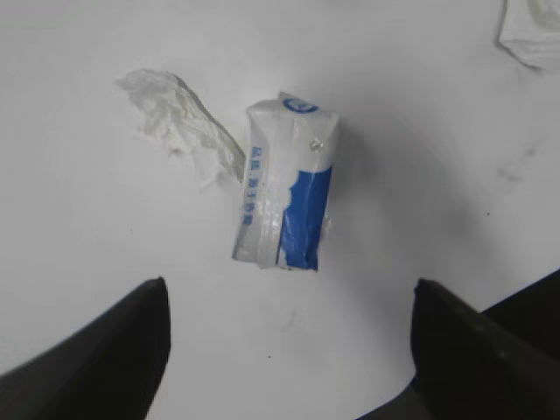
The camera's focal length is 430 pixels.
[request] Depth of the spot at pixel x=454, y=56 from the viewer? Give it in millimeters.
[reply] The depth of the spot at pixel x=454, y=56 is 260 millimeters.
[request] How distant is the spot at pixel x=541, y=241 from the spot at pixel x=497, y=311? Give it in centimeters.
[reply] From the spot at pixel x=497, y=311 to the spot at pixel x=541, y=241 it is 5.4 centimeters.
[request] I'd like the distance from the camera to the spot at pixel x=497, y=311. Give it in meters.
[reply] Measured from the camera, the spot at pixel x=497, y=311 is 0.289 meters away.
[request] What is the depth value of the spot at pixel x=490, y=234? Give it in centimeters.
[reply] The spot at pixel x=490, y=234 appears at a camera distance of 27.8 centimeters.
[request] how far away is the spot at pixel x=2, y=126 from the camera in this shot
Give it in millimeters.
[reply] Along the camera's viewing axis, the spot at pixel x=2, y=126 is 281 millimeters out.
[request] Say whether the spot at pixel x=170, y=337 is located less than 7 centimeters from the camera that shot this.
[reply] No
